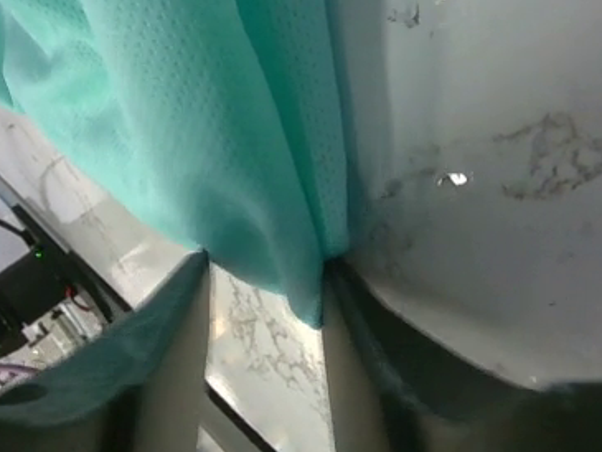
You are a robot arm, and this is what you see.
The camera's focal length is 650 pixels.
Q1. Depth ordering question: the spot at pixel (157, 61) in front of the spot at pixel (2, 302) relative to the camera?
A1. yes

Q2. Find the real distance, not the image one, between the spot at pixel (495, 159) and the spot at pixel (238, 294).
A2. Roughly 15.5 cm in a straight line.

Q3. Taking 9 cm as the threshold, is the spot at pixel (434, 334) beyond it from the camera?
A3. yes

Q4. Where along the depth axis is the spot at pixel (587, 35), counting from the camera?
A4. That's 6.7 cm.

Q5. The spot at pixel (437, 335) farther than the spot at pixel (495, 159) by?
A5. 4.6 cm more distance.

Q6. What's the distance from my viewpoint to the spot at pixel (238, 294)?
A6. Maybe 23.3 cm.

